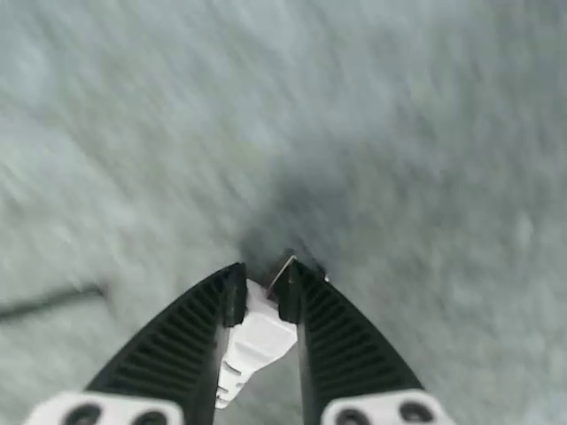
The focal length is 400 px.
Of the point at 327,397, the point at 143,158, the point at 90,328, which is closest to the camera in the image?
the point at 327,397

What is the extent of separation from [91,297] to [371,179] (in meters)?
0.092

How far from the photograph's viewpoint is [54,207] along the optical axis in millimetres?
112

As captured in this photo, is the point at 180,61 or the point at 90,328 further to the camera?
the point at 90,328

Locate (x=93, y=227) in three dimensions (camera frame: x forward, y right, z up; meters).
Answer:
(0.114, -0.056, -0.004)

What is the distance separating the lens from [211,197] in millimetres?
110

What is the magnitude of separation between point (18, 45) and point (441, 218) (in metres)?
0.116

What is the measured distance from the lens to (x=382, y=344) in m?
0.095

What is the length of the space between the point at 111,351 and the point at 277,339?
0.058m

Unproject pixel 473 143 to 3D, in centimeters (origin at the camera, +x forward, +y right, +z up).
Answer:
(10.2, 4.6, 1.8)

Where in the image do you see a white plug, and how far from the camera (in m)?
[255,340], 0.119 m

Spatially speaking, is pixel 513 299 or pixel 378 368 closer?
pixel 378 368

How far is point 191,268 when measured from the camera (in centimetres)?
11.9

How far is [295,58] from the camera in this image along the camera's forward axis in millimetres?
95

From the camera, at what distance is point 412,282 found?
119mm

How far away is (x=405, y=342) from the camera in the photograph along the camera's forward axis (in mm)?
128

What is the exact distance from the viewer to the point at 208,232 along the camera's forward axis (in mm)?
114

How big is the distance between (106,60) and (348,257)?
8.1 centimetres
